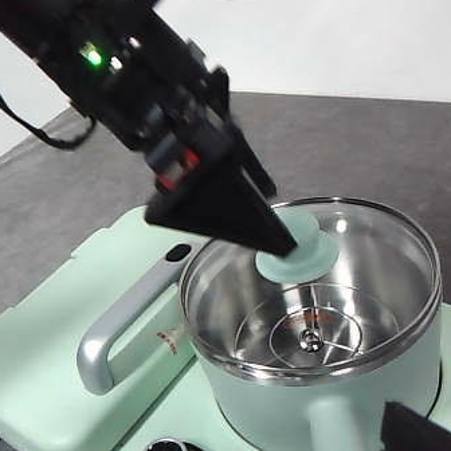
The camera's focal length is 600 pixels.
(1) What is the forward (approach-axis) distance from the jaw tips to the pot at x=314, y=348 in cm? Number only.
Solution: 23.3
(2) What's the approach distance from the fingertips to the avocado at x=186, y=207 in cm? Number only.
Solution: Avocado not found
